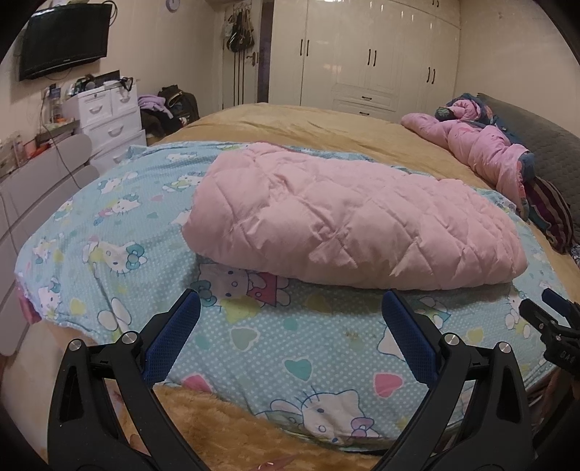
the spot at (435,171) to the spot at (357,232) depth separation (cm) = 48
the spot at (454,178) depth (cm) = 70
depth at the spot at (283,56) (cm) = 205
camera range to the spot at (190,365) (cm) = 18
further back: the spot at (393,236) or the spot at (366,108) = spot at (366,108)
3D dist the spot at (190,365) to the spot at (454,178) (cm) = 98
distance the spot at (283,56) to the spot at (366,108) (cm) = 119
